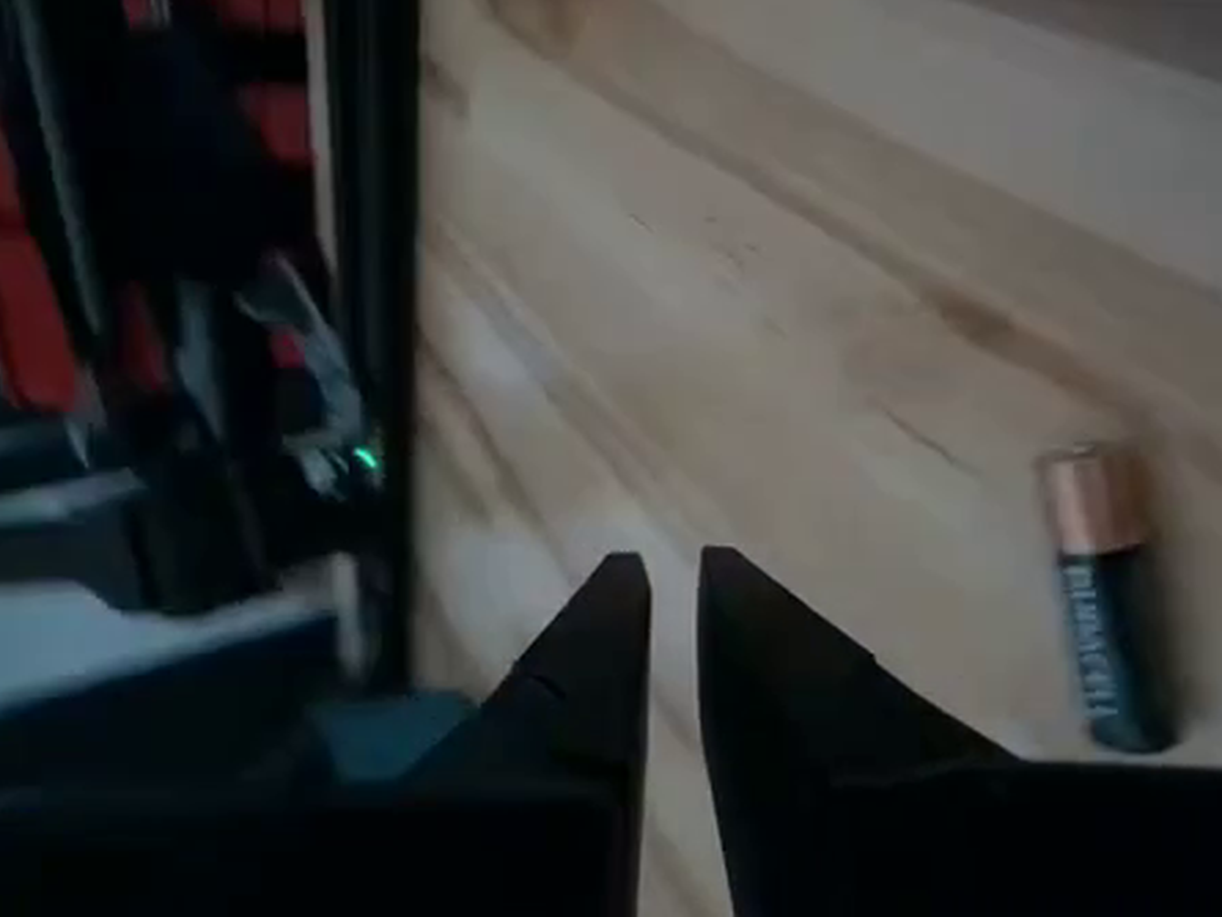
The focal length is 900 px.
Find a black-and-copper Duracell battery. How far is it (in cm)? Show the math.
Pixel: (1091, 476)
Opposite edges: (1066, 607), (1152, 591)
Size in pixels = sqrt((1152 - 1066)^2 + (607 - 591)^2) = 87 px
Real size ≈ 1.3 cm
Distance = focal length * real size / size in pixels = 900 * 1.3 / 87 = 13.4 cm
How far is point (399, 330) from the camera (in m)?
0.479
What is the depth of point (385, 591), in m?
0.592
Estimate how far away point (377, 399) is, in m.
0.494
